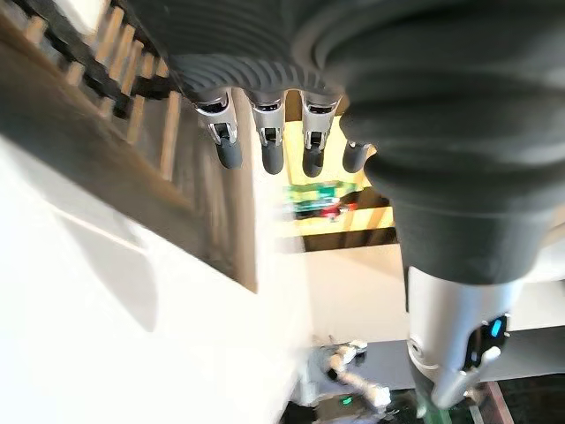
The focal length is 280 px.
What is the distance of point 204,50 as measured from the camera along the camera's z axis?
2.85 inches

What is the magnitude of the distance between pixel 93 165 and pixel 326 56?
11.6 centimetres

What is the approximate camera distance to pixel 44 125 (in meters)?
0.104

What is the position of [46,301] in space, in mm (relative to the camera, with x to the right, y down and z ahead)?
(-62, 19, 71)

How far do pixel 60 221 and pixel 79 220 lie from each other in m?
0.019

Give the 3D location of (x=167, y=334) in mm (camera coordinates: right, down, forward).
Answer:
(-52, 46, 119)

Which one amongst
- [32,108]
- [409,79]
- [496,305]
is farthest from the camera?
[32,108]

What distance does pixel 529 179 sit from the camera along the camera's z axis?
5.0cm

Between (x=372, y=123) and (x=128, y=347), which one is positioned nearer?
(x=372, y=123)

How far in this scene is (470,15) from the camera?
0.039 m

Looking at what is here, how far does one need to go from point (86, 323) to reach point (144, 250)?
2.7cm

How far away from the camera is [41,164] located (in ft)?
0.287

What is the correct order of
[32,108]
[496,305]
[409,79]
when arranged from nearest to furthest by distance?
1. [409,79]
2. [496,305]
3. [32,108]

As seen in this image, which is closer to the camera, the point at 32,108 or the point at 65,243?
the point at 65,243

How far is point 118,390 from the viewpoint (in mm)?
91

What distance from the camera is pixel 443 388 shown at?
0.106 meters

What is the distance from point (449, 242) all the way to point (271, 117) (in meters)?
0.113

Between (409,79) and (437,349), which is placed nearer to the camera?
(409,79)

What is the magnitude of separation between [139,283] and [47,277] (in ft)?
0.071

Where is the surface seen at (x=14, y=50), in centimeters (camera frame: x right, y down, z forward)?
(-11.9, -7.7, 11.8)

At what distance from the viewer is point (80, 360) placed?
78mm

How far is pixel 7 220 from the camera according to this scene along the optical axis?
68 mm

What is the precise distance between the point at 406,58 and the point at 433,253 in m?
0.046
